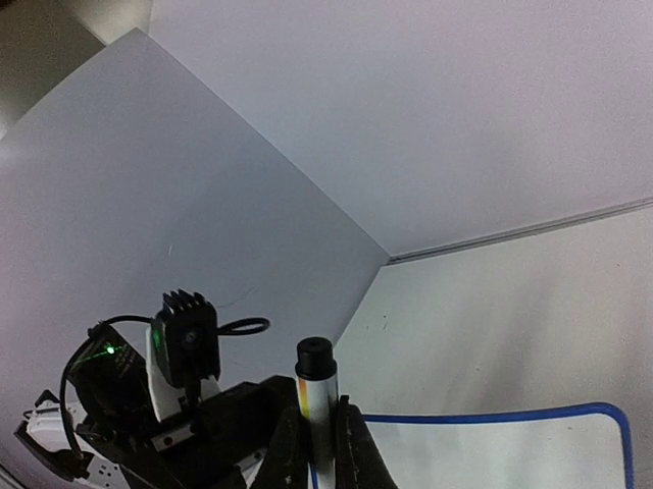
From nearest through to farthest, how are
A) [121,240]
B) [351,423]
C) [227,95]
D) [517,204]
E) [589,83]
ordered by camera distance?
1. [351,423]
2. [589,83]
3. [517,204]
4. [121,240]
5. [227,95]

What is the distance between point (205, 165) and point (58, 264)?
414 millimetres

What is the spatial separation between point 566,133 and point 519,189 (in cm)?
15.3

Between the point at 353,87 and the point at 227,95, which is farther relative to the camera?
the point at 227,95

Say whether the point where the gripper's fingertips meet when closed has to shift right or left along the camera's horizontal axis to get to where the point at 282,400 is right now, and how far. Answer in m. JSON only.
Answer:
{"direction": "left", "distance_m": 0.027}

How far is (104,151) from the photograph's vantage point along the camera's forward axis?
27.10 inches

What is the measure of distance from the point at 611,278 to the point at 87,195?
3.193ft

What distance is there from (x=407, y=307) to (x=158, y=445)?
620 mm

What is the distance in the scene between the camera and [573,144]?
1.365 feet

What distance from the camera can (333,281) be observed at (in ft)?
2.966

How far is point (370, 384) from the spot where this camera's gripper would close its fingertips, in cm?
59.3

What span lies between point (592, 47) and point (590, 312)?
34.2cm

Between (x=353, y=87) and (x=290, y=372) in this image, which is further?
(x=290, y=372)

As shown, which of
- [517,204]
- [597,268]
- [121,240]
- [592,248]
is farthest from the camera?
[121,240]

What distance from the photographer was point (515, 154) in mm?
500

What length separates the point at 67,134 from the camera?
2.128ft

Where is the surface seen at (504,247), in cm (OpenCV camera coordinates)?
(34.8, 0.4, 60.0)

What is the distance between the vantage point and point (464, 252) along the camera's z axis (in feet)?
2.276

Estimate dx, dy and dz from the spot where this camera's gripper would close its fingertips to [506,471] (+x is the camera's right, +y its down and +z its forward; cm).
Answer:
(13.3, 11.3, 9.9)

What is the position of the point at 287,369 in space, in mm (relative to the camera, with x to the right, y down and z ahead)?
(-78, 301, 810)

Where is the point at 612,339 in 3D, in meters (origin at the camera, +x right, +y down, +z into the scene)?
(0.352, 0.114, 0.310)

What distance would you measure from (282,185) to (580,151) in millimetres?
674

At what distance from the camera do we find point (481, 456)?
20.8 cm

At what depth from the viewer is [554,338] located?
1.272ft

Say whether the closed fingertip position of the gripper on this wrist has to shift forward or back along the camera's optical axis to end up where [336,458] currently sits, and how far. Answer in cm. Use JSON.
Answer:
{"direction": "back", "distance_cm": 2.7}

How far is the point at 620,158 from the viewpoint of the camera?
375 millimetres

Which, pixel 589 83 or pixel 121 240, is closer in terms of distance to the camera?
pixel 589 83
